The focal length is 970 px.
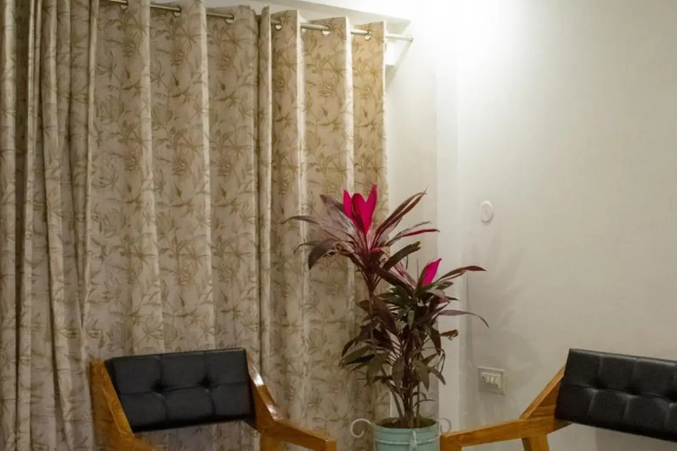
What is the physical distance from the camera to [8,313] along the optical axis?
381 centimetres

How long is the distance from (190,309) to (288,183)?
29.5 inches

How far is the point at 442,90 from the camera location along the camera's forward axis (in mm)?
4735

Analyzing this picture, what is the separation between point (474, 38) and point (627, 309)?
5.18ft

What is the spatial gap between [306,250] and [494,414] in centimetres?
119

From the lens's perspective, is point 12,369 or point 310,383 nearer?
point 12,369

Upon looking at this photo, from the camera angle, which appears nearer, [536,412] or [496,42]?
[536,412]

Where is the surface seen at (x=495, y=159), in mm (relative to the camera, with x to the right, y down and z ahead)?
(742, -312, 4566)

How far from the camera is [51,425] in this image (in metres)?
3.87

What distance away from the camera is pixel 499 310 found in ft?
14.9

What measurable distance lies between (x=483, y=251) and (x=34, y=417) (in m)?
2.14

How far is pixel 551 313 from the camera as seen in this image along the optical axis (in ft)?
13.9

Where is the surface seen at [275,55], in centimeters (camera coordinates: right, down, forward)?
(-29, -79, 459)

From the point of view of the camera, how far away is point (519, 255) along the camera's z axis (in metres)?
4.42

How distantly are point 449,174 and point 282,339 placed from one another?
1.14m

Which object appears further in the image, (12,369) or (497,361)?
(497,361)

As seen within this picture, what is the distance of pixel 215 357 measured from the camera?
417 cm

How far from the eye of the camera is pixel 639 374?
357 centimetres

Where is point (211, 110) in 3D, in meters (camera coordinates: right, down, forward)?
(-0.56, -0.51, 4.42)

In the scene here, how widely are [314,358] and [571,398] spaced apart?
52.6 inches

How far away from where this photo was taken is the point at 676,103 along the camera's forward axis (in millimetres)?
3702
